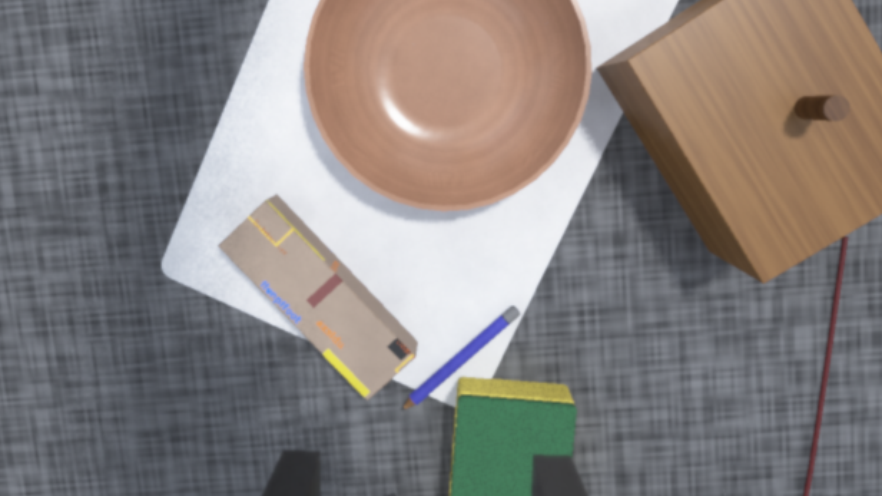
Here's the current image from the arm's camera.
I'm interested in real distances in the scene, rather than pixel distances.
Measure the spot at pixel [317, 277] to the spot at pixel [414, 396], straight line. 103 mm
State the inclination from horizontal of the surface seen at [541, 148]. 57 deg
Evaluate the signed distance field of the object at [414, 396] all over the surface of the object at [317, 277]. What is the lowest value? 21 mm
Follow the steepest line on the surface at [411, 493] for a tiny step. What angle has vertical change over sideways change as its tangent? 0 deg
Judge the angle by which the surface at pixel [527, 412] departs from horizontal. 1 deg
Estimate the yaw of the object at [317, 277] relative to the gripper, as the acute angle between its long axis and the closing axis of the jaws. 46 deg
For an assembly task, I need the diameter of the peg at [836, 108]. 12 mm
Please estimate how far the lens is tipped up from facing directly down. 12 deg
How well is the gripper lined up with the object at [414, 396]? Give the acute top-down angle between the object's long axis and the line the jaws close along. 44 deg
